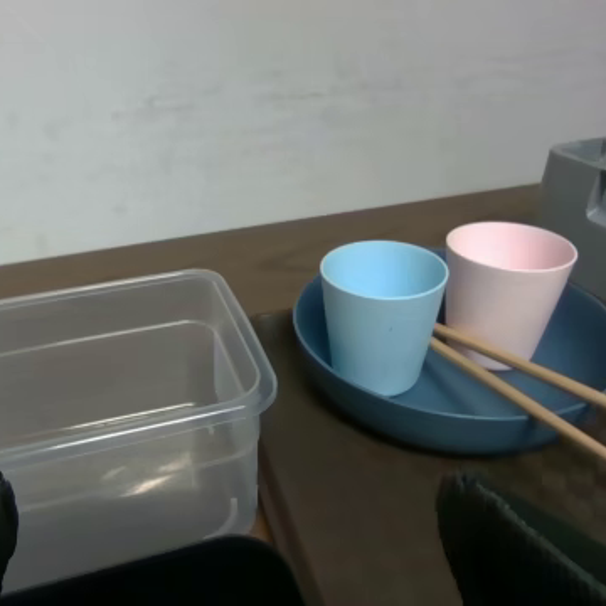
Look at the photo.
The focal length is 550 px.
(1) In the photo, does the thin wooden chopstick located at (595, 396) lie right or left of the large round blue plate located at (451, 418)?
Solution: Right.
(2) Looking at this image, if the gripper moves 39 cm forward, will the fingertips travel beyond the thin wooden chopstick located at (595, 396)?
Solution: Yes.
